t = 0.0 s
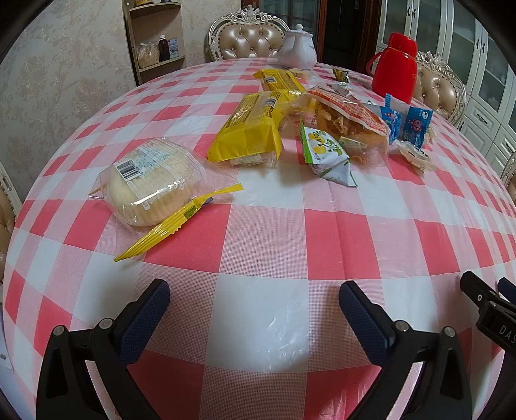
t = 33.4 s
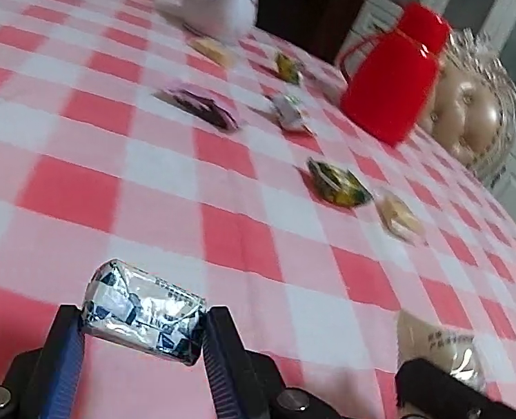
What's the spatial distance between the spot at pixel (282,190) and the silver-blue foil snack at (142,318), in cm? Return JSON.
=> {"value_cm": 25.8}
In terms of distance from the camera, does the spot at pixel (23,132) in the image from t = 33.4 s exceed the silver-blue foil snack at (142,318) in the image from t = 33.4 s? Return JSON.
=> {"value": true}
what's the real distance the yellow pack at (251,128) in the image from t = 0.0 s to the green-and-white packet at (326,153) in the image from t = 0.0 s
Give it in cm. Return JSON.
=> {"value_cm": 6.4}
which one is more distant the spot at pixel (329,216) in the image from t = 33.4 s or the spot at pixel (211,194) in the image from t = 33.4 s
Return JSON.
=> {"value": "spot at pixel (329,216) in the image from t = 33.4 s"}
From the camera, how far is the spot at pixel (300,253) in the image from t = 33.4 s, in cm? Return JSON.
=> {"value_cm": 29.9}
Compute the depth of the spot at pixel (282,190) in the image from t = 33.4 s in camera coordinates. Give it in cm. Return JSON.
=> {"value_cm": 35.8}
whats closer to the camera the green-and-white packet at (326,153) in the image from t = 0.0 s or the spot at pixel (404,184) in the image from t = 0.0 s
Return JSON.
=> {"value": "green-and-white packet at (326,153) in the image from t = 0.0 s"}
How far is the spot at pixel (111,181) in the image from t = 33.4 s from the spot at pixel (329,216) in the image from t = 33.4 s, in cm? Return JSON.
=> {"value_cm": 19.1}
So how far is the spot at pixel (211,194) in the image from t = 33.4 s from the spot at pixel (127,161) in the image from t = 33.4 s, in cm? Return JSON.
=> {"value_cm": 6.4}
